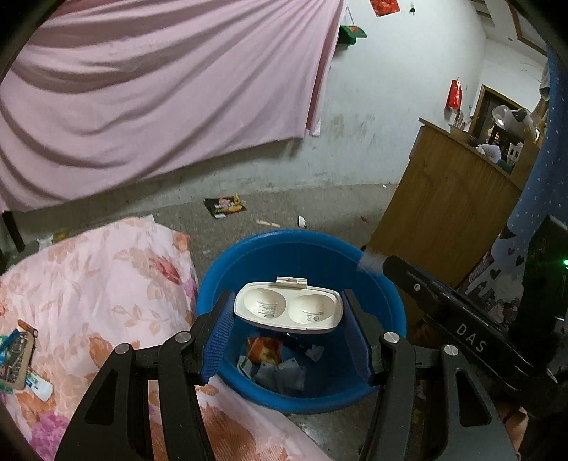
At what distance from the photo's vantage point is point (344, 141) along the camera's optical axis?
4.430 ft

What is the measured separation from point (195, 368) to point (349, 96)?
1473mm

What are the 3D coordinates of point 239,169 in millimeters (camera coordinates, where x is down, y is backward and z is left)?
(-378, -1134, 250)

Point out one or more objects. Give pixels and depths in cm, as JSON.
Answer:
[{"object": "blue tub", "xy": [387, 294], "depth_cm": 28.1}, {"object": "wooden cabinet", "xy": [444, 209], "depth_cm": 54.3}, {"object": "floral cloth", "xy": [99, 280], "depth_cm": 17.0}, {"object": "grey floor", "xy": [320, 206], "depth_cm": 135.6}, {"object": "dark wrapper", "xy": [224, 206], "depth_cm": 113.9}, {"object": "white plastic tray", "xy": [288, 310], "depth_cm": 11.1}]

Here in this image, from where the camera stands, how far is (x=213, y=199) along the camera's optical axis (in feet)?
3.814

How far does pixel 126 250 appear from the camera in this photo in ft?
0.704

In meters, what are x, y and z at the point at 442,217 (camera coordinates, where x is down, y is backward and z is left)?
(-0.066, -0.552, -0.496)

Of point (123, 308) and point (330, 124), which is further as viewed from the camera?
point (330, 124)

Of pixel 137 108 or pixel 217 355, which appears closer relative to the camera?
pixel 217 355

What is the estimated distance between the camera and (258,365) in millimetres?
395

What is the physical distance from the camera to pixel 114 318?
149 millimetres

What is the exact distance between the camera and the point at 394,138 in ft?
5.126

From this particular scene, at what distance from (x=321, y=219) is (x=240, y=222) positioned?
0.467 m

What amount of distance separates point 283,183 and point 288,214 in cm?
26.3

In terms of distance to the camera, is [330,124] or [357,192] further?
[357,192]

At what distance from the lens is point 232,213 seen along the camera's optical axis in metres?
1.116

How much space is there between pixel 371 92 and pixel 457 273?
1.268m

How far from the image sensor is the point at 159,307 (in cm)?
18.4
